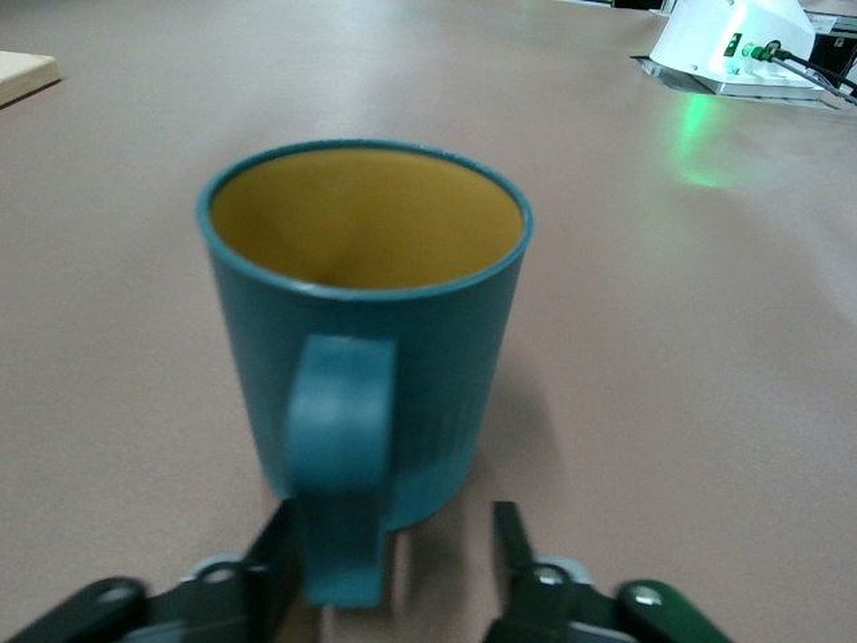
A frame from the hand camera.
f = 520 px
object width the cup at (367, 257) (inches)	2.7
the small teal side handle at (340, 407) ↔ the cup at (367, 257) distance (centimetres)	8.7
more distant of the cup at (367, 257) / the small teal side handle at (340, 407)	cup
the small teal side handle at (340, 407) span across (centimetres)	1.9
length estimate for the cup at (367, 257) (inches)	4.4
